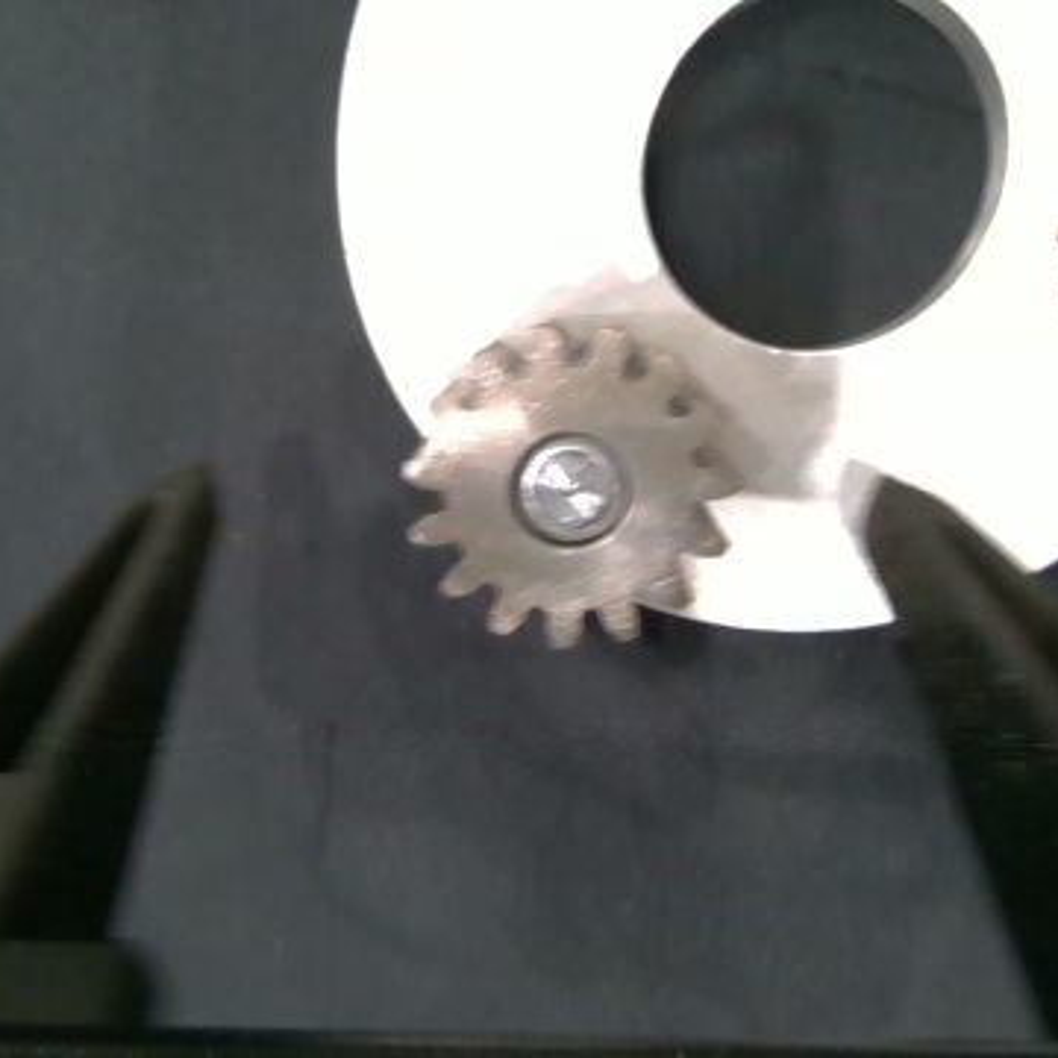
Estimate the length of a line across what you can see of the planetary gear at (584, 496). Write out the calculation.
Physical size ≈ 3.7 cm
Opposite edges: (448, 391), (686, 574)
Size in pixels = √((686 - 448)² + (574 - 391)²) = 300 px
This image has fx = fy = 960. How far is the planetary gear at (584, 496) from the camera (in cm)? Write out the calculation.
Depth = focal length · physical size / size in pixels = 960 · 3.7 / 300 = 11.8 cm
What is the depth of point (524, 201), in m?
0.138
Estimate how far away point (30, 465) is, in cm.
16.3
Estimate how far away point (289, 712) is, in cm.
17.1
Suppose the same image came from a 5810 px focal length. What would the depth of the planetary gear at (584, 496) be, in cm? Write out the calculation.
Depth = focal length · physical size / size in pixels = 5810 · 3.7 / 300 = 71.7 cm
